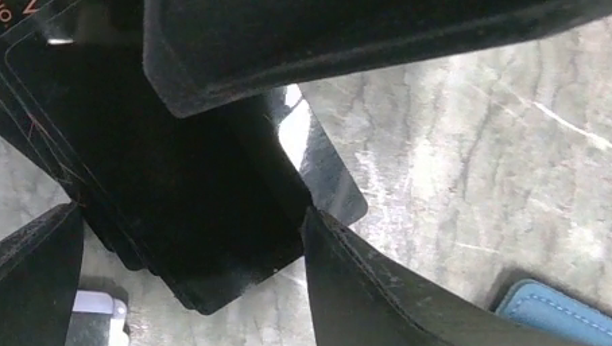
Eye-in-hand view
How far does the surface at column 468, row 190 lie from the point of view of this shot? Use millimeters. 169mm.
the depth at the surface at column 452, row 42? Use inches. 2.6in.
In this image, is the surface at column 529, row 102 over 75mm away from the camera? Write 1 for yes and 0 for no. 1
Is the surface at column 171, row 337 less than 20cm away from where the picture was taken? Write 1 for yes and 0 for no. 1
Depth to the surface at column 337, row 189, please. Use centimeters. 15.8cm.
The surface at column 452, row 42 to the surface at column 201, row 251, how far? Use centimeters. 10.1cm.
